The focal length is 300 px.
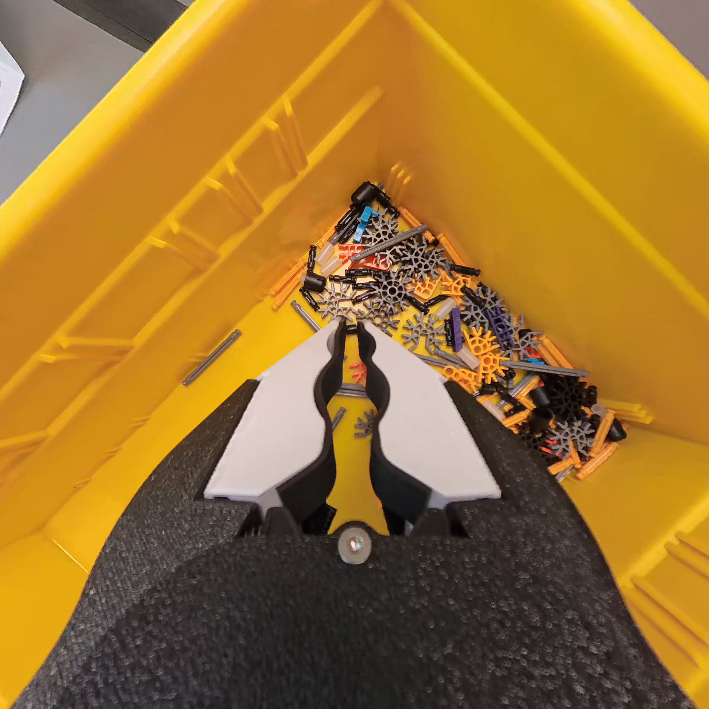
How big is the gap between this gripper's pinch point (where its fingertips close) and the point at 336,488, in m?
0.087

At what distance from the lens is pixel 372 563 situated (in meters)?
0.050

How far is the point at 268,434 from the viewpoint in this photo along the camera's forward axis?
7.7 centimetres

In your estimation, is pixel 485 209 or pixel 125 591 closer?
pixel 125 591

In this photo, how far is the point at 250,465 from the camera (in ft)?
0.228

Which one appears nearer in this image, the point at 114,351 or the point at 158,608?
the point at 158,608

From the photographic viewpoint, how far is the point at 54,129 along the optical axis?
0.159 m

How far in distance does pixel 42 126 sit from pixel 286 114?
173mm

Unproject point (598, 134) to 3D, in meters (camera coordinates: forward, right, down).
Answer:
(0.071, 0.058, -0.053)

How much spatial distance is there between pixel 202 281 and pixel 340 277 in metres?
0.067

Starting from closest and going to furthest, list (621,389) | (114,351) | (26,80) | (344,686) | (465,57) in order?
(344,686) → (465,57) → (114,351) → (621,389) → (26,80)

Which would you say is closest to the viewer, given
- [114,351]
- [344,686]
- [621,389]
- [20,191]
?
[344,686]

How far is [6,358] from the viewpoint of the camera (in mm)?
79

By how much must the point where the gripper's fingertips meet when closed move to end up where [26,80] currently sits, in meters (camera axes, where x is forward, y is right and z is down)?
(0.006, -0.175, -0.131)

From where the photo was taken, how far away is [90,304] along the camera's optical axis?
8.5 centimetres

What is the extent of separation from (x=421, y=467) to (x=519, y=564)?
24 mm

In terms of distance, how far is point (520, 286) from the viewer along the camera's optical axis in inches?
5.27

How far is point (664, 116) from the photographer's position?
0.199 feet

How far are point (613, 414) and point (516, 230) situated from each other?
0.345 feet

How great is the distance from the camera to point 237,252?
11.4 cm

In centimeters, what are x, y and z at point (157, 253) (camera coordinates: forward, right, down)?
(8.8, -5.8, -3.0)

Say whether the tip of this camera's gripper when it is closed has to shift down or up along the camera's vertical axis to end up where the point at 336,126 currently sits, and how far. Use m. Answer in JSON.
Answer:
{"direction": "up", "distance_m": 0.067}

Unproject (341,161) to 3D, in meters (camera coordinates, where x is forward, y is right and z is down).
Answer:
(0.120, -0.005, -0.078)

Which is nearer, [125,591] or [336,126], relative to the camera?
[125,591]

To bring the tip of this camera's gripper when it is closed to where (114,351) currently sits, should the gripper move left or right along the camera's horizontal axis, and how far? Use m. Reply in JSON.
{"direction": "left", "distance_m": 0.085}

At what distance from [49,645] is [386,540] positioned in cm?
19.3

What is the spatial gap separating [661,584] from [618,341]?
8.7 centimetres
